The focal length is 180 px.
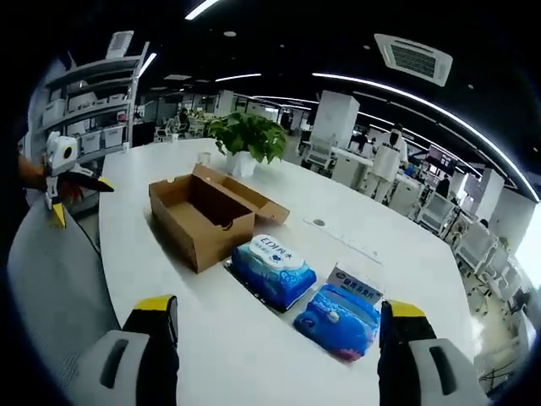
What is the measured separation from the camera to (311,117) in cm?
522.6

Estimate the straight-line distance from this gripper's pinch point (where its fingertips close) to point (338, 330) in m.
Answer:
0.166

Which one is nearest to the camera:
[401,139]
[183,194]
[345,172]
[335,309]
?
[335,309]

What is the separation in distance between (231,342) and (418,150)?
261.30 inches

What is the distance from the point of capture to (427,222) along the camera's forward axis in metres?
2.111

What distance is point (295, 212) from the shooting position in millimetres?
611

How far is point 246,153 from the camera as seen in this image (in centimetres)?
74.3

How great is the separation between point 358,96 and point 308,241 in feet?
19.458

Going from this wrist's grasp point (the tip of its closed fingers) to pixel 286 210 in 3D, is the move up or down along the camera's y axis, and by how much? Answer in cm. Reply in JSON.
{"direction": "up", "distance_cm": 7.6}

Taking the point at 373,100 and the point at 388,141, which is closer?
the point at 388,141

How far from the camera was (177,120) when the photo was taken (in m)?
4.721

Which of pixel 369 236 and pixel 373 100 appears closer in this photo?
pixel 369 236

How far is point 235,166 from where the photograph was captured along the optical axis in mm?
774

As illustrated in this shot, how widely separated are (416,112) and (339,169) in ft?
11.101

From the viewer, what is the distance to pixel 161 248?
33.8 centimetres

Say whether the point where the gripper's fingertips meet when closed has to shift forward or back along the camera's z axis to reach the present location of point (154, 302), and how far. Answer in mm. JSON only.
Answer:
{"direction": "back", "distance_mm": 51}

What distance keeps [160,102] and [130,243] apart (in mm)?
6894

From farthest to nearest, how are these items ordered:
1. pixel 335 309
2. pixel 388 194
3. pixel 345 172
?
pixel 345 172
pixel 388 194
pixel 335 309

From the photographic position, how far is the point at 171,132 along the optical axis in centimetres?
458.0

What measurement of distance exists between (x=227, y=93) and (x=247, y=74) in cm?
128.8

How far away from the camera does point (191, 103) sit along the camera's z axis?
5.031m

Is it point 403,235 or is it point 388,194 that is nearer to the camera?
point 403,235

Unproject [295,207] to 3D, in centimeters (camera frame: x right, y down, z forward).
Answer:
(5.7, -3.7, 64.6)

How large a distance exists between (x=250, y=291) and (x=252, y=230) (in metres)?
0.140

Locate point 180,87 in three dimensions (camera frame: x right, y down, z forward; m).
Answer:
(-3.617, -4.756, 4.435)

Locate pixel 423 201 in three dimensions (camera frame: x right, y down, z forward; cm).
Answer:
(261.4, -29.8, 248.1)

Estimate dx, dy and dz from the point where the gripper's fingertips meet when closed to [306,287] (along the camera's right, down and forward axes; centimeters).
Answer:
(3.7, 7.0, 17.8)
